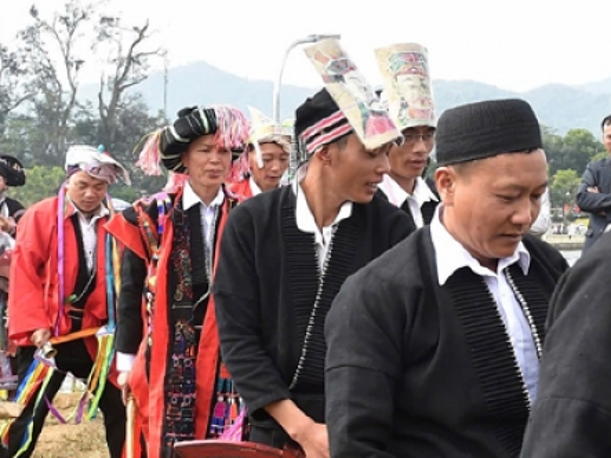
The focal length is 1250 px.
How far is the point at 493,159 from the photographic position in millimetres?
2924

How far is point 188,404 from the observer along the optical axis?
18.6ft

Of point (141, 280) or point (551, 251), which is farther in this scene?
point (141, 280)

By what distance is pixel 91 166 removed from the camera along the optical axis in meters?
7.55

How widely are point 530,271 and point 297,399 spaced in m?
1.00

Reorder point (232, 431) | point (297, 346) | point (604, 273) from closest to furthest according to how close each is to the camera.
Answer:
point (604, 273)
point (297, 346)
point (232, 431)

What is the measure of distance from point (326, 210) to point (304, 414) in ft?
2.06

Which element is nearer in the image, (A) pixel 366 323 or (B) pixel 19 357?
(A) pixel 366 323

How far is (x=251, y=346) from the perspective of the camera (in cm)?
377

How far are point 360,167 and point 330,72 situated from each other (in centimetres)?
32

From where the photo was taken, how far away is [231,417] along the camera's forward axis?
18.1 ft

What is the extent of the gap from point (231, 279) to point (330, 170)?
44 centimetres

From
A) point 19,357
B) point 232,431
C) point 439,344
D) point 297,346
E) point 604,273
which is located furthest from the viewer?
point 19,357

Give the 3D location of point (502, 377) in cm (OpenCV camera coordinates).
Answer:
(45, 34, 285)

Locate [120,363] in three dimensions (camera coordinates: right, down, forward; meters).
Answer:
(-0.89, 0.66, 6.24)

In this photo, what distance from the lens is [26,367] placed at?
868 centimetres

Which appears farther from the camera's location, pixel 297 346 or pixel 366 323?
pixel 297 346

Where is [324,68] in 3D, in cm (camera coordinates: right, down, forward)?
(6, -48, 388)

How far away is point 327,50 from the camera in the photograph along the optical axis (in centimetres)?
393

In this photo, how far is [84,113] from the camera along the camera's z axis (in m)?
52.9

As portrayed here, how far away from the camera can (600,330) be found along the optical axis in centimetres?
188

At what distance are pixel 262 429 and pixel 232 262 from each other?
518mm

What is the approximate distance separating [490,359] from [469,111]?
60cm
